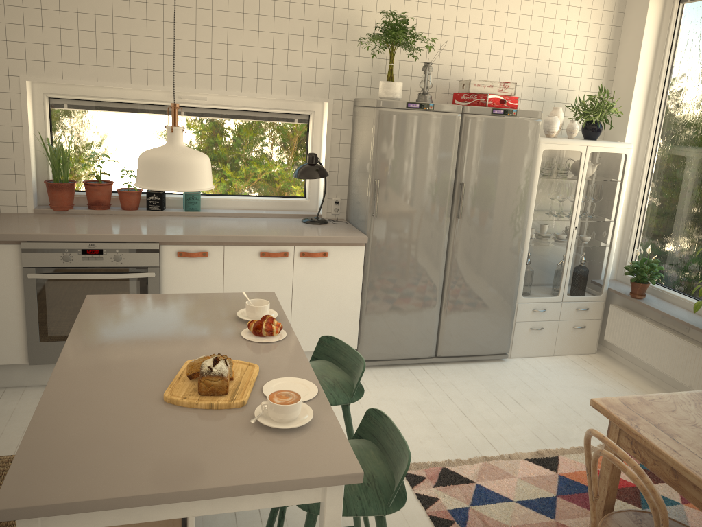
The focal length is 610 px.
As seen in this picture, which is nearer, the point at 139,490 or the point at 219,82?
the point at 139,490

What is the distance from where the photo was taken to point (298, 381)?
189 centimetres

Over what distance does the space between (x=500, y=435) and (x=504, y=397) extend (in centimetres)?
49

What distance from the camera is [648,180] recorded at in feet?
14.8

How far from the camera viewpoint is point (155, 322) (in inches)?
90.9

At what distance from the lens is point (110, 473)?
54.3 inches

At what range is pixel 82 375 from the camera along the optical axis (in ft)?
6.04

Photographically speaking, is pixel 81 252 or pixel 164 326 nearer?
pixel 164 326

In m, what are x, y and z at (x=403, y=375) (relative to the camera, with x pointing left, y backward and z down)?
(-0.35, -4.04, 0.77)

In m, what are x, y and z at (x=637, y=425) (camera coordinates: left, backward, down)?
(-0.94, -2.00, 0.55)

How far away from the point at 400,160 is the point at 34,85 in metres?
2.29

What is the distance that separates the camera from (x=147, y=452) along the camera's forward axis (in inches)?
57.8

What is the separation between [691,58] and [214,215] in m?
3.40

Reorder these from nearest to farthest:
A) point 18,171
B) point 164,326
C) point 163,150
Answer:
point 163,150, point 164,326, point 18,171

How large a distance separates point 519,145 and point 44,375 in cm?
324

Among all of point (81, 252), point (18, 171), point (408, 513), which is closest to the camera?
point (408, 513)

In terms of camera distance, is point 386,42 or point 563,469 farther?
point 386,42

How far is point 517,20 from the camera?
4.29 metres

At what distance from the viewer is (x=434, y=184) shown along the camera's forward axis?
3.88 metres

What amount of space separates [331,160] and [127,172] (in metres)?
1.35

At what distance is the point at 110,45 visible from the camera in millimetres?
3651

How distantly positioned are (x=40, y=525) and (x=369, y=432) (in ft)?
3.31

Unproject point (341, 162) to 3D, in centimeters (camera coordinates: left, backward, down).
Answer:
(6, -421, -67)
